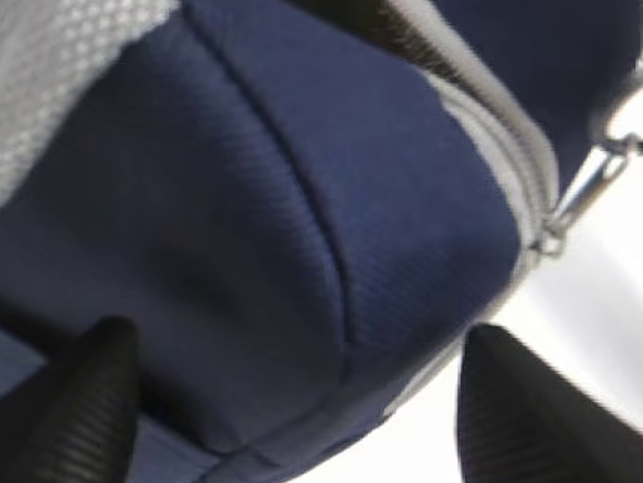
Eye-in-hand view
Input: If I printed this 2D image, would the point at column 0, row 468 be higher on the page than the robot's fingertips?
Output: No.
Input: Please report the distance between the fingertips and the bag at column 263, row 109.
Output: The bag at column 263, row 109 is 55 mm away.
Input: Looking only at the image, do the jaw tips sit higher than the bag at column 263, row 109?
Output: No.
